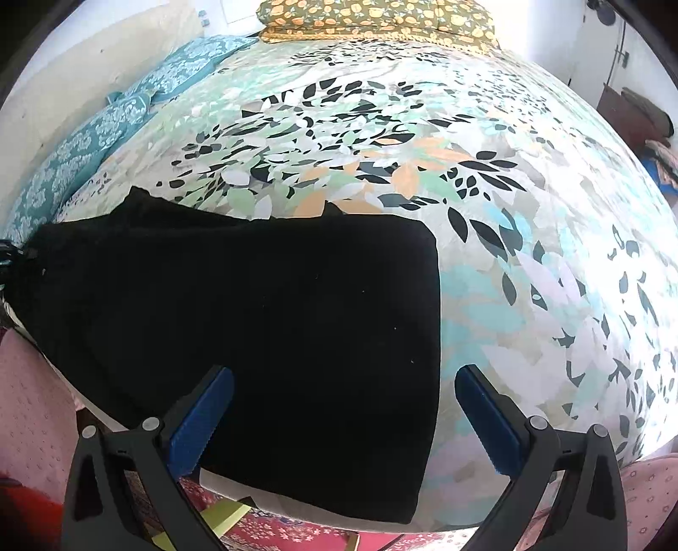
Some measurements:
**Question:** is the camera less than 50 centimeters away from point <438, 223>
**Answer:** yes

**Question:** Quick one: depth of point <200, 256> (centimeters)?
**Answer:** It's roughly 16.8 centimeters from the lens.

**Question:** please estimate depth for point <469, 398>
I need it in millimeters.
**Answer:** Point <469, 398> sits about 95 millimeters away.

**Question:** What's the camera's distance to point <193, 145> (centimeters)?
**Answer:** It's about 34.2 centimeters away.

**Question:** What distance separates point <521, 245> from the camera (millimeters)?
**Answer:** 181 millimeters, roughly.

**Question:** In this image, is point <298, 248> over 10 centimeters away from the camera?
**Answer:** yes

